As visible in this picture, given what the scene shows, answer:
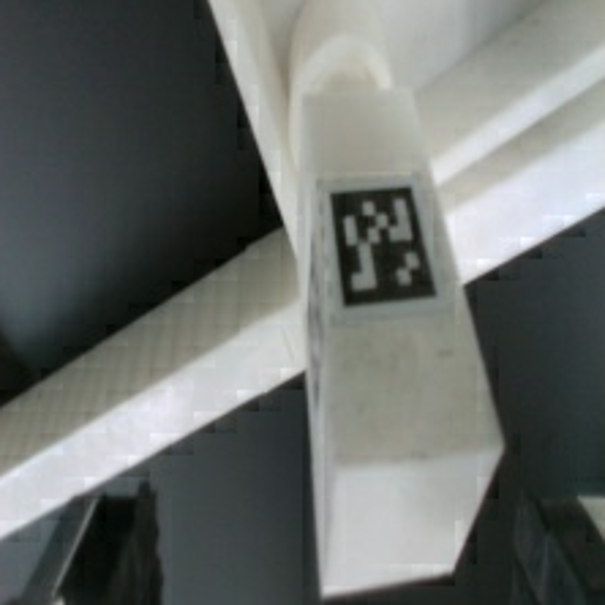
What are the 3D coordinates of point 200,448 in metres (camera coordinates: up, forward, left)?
(-0.045, 0.238, 0.056)

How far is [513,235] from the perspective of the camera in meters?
0.153

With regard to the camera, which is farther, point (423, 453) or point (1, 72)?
point (1, 72)

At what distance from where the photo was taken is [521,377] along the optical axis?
0.223 m

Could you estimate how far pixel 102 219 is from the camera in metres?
0.181

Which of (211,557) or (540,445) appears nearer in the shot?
(540,445)

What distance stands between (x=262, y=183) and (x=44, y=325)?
0.112 m

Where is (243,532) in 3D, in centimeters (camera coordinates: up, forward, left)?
(-8.1, 27.0, 3.7)

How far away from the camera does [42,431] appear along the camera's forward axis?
0.645ft

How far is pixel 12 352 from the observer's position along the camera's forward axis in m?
0.208

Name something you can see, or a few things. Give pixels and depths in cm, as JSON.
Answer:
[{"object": "tagged leg", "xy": [380, 298], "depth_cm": 8.8}]

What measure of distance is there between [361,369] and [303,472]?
0.175 m

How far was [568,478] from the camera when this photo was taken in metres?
0.257

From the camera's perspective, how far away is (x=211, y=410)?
0.593 ft

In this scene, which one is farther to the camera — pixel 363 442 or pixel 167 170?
pixel 167 170

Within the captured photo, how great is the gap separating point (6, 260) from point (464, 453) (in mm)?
194

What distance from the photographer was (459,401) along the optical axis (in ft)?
0.256

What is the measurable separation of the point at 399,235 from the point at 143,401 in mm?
124
